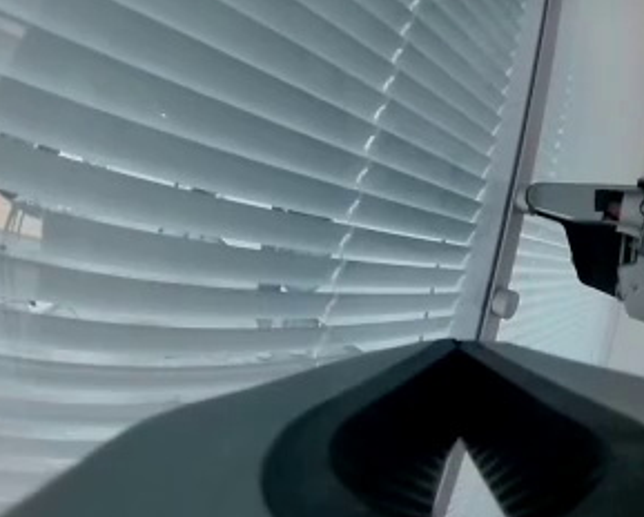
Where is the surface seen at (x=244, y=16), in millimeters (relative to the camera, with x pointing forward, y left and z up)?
(155, 50, 120)

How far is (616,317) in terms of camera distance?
901 millimetres

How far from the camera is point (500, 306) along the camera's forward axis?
30.8 cm

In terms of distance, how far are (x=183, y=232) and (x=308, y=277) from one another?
80 millimetres

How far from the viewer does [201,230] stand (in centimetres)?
18.3

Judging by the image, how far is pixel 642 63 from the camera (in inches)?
25.10

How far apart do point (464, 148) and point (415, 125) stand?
0.06 meters

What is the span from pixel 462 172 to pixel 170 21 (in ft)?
0.80

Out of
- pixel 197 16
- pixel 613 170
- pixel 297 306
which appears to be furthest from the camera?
pixel 613 170

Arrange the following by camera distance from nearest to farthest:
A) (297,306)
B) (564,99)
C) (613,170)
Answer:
(297,306) → (564,99) → (613,170)

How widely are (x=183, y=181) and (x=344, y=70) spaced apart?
0.376 feet

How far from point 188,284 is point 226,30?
12.9cm

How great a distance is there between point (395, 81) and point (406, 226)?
0.365 ft

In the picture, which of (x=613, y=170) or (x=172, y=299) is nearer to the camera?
(x=172, y=299)

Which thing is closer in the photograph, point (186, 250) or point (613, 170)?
point (186, 250)

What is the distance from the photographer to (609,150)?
0.55 m

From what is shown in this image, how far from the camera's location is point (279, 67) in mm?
175

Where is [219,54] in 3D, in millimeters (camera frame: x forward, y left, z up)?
(158, 58, 97)

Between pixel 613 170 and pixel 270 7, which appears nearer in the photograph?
pixel 270 7

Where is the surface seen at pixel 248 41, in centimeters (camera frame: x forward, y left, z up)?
(16.2, 4.6, 10.9)

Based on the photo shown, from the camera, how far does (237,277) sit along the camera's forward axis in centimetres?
20.1

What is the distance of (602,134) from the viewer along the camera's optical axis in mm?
504

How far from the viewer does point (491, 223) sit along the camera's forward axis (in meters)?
0.30
